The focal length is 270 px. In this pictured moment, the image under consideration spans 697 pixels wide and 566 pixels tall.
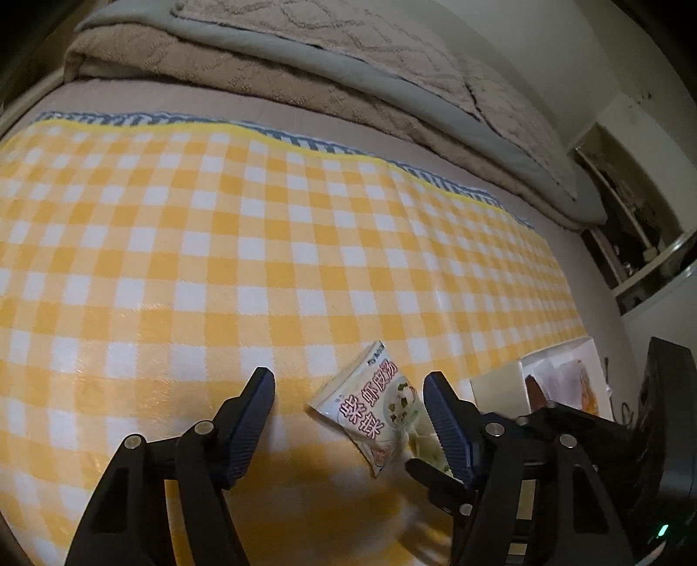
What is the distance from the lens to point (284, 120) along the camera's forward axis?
0.295 meters

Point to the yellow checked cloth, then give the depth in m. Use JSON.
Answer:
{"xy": [270, 244], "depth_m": 0.165}

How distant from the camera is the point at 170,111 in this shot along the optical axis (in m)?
0.210

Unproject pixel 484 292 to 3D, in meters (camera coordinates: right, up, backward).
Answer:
(0.133, 0.008, -0.241)

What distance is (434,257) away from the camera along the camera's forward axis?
230 mm

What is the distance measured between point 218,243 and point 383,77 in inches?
15.75

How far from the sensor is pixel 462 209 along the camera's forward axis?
31.2cm

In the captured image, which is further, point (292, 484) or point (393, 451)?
point (393, 451)

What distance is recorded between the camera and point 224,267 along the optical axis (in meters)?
0.143

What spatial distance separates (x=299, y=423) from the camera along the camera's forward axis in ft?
0.415

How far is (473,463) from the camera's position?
6.1 centimetres

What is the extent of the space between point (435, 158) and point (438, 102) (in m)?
0.112

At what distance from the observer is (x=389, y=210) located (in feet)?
0.776

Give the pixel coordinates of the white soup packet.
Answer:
(370, 414)

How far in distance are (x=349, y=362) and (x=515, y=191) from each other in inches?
26.01

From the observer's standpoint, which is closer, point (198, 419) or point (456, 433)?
point (456, 433)

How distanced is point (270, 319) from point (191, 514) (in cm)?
10.8

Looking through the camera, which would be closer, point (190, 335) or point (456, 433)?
point (456, 433)

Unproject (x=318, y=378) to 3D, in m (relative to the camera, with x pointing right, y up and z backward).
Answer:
(-0.014, -0.040, -0.140)
